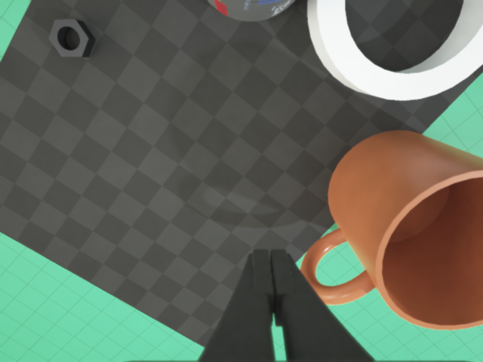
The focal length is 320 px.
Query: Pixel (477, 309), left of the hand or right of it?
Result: Right.
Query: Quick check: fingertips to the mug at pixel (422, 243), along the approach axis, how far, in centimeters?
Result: 9.2 cm.
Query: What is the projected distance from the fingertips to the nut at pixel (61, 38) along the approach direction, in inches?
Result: 3.9 in.
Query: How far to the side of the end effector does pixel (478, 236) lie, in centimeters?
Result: Right by 13.1 cm.
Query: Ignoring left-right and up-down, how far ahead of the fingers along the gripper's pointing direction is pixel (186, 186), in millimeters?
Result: 105 mm.
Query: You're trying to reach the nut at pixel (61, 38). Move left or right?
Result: Left.
